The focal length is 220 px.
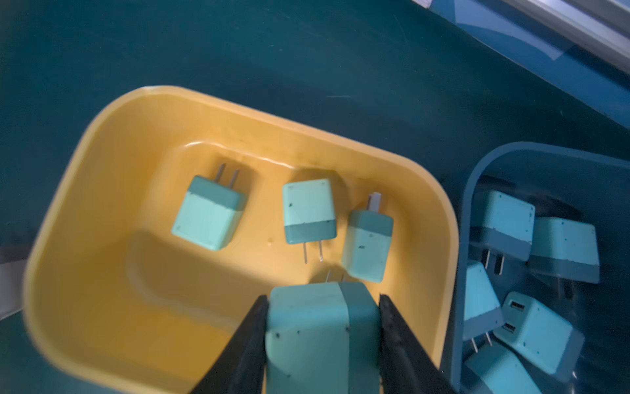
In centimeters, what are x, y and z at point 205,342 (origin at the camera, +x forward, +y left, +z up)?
(16.3, 8.0, -10.7)

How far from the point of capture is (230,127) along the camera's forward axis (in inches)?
6.55

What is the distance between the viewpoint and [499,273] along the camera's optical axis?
199 millimetres

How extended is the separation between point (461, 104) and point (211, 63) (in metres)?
0.256

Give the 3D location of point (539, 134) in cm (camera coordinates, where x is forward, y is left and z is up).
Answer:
(22.7, -23.2, 5.0)

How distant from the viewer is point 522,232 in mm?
182

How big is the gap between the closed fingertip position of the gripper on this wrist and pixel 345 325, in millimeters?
18

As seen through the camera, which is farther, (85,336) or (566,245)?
(566,245)

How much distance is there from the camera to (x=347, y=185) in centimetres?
20.1

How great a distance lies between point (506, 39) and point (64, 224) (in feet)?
1.333

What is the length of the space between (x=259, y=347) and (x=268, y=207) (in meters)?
0.127

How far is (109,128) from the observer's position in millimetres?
142

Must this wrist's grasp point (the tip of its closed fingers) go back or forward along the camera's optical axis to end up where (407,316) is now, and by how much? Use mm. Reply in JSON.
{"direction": "forward", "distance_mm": 71}

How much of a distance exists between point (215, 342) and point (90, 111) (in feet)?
0.737

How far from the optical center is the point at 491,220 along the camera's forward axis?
18.4 cm

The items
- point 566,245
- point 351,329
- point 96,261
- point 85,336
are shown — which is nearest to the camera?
point 351,329

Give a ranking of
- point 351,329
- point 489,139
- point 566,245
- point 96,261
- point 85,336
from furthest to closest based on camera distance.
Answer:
point 489,139 > point 566,245 > point 96,261 > point 85,336 > point 351,329

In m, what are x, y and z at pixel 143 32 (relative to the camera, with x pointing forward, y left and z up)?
(0.220, 0.171, 0.144)

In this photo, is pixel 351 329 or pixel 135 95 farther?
pixel 135 95

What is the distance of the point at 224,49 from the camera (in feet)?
0.727

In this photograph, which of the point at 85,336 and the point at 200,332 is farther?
the point at 200,332

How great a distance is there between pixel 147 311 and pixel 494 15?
0.408 meters

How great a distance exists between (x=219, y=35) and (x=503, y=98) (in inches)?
11.81

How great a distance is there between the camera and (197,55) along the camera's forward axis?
0.219 m

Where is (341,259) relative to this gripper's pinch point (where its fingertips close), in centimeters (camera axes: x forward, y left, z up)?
(8.3, -1.7, -0.3)

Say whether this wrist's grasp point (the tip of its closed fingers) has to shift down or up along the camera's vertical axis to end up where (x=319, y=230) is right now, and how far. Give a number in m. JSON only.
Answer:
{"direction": "up", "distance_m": 0.019}

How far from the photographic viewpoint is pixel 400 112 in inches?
8.73
